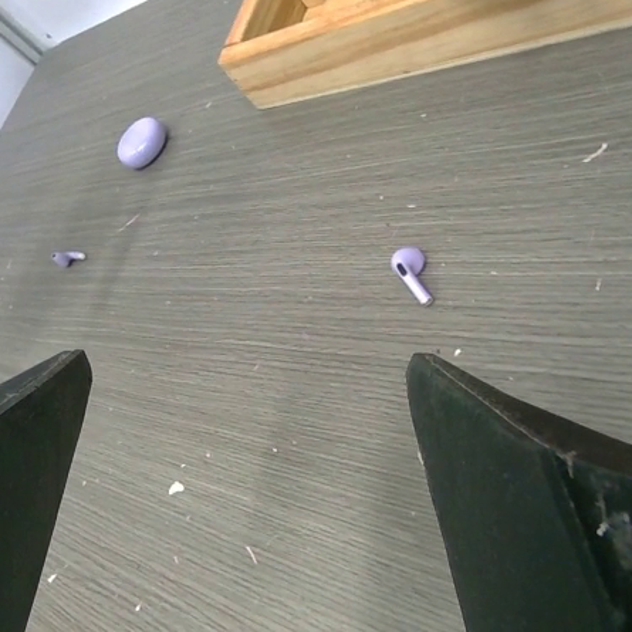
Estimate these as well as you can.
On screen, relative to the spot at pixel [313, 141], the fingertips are lower.
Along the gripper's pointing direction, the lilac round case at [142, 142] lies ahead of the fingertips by 32.9 cm.
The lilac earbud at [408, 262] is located 15.3 cm from the end effector's fingertips.
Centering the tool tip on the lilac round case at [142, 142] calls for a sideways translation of 9.4 cm to the left.
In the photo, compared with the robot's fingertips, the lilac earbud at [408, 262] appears higher.
